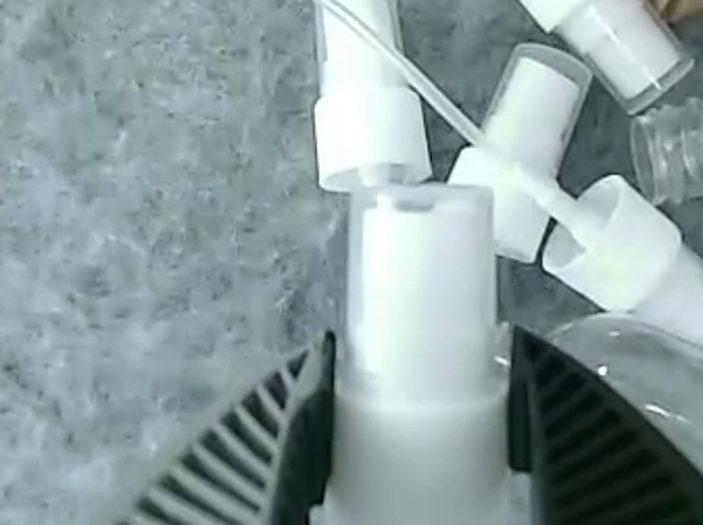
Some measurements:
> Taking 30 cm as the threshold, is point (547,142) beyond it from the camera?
no
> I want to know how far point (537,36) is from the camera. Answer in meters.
I'd say 0.189 m.
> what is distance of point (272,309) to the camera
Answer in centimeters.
It's 19.5 cm away.
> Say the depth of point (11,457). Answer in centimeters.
Point (11,457) sits about 20.3 cm away.
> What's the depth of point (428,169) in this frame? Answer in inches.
The depth is 7.1 in.
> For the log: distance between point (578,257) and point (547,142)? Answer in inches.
Approximately 0.9 in.
